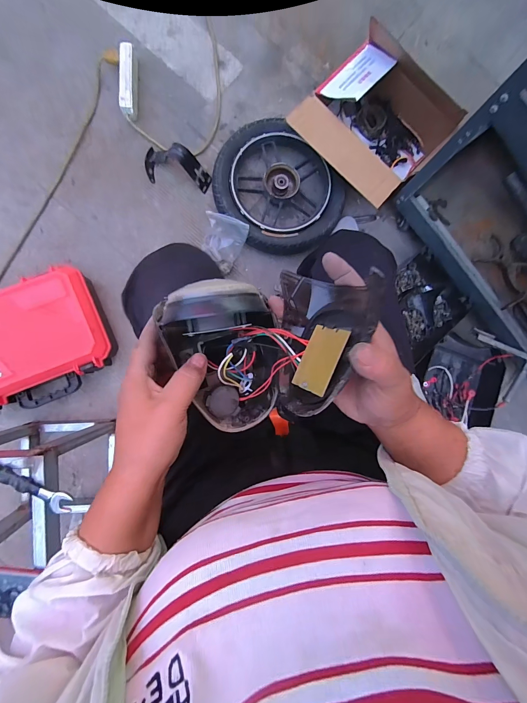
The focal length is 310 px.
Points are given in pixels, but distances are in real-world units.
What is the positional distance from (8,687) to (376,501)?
0.853ft

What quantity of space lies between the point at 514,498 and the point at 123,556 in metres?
0.328

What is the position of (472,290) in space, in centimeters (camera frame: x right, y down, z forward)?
(54.4, -16.0, 79.9)

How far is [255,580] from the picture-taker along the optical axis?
7.23 inches

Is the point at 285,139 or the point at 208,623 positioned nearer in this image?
the point at 208,623

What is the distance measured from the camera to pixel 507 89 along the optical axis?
47.6cm

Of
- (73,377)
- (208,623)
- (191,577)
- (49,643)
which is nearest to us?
(208,623)

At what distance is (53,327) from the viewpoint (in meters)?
0.707

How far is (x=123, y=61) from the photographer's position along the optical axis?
805 millimetres

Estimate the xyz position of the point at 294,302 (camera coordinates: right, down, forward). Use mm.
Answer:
(30, -47, 295)

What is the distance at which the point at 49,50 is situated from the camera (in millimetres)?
854

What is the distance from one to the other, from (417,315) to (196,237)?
0.657 metres

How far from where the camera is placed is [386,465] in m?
0.271

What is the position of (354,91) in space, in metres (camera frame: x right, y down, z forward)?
(0.219, -0.626, 0.737)

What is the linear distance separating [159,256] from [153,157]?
60.1cm

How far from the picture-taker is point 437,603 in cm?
16.7

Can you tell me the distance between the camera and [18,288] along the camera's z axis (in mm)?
719

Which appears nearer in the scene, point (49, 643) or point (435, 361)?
point (49, 643)

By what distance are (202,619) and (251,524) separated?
0.060 metres

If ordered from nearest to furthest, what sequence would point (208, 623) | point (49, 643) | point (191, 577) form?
point (208, 623) < point (191, 577) < point (49, 643)

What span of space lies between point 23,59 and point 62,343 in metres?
0.822

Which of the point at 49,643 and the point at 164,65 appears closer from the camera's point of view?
the point at 49,643

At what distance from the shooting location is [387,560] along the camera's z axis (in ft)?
0.613
